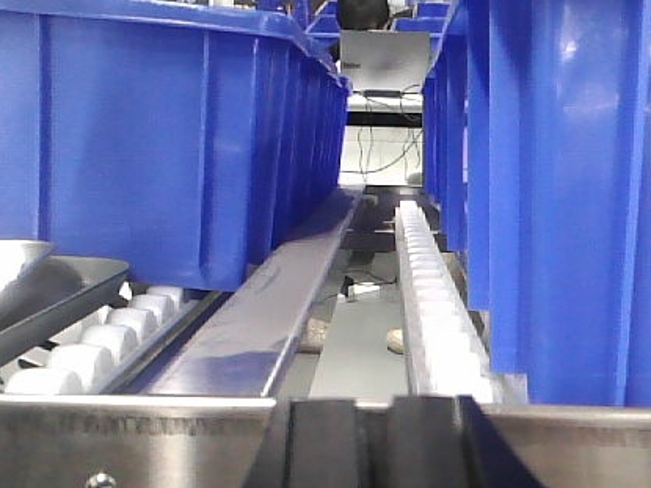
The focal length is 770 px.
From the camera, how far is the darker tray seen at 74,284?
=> About 42.4 centimeters
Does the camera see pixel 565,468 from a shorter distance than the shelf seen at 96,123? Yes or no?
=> Yes
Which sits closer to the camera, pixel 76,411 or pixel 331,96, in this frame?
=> Pixel 76,411
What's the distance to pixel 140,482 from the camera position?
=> About 22.9 centimeters
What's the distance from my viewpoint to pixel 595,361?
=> About 24.3 centimeters
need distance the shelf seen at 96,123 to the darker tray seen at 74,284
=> About 11.9 centimeters
